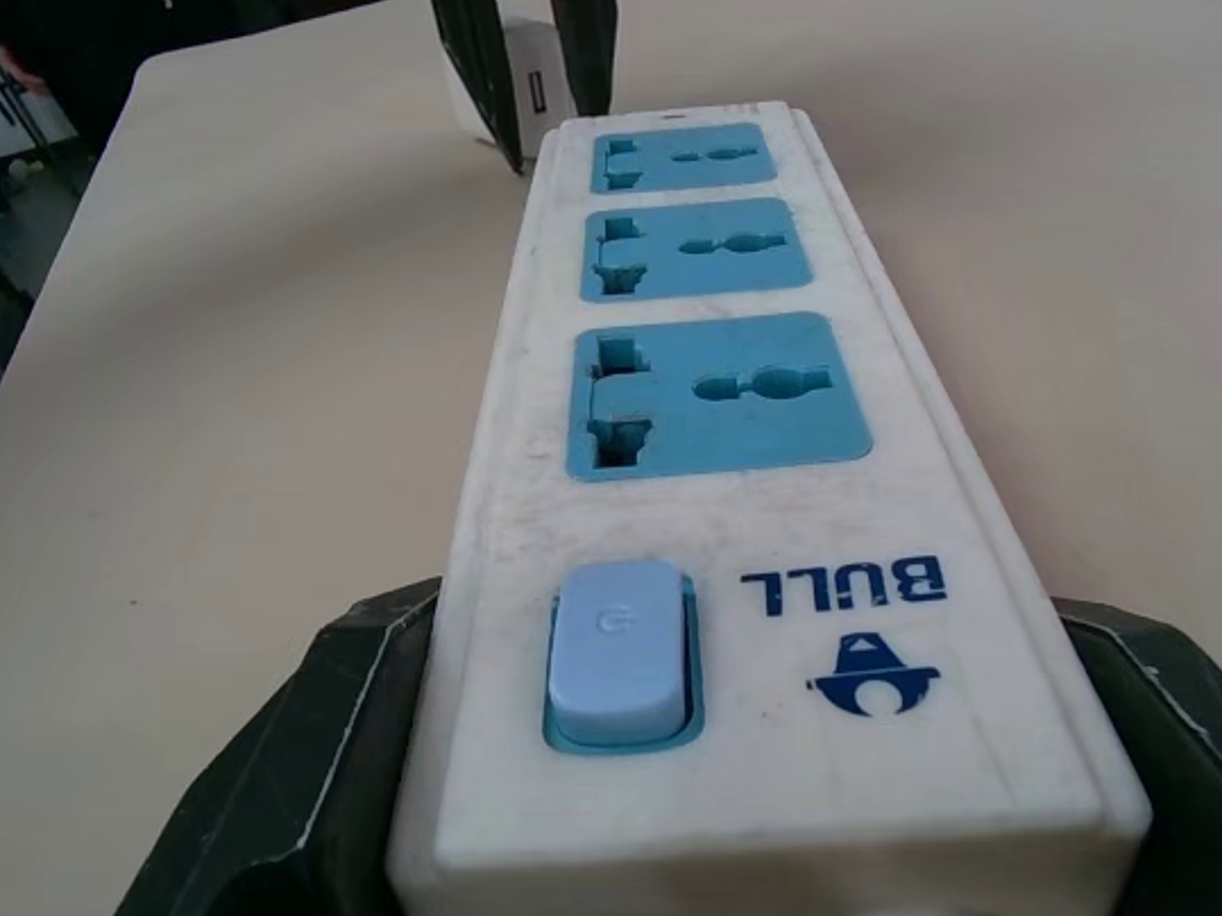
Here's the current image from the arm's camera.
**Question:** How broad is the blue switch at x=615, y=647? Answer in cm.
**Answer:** Roughly 1.0 cm.

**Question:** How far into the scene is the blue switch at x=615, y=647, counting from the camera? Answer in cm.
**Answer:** It's roughly 6.9 cm from the lens.

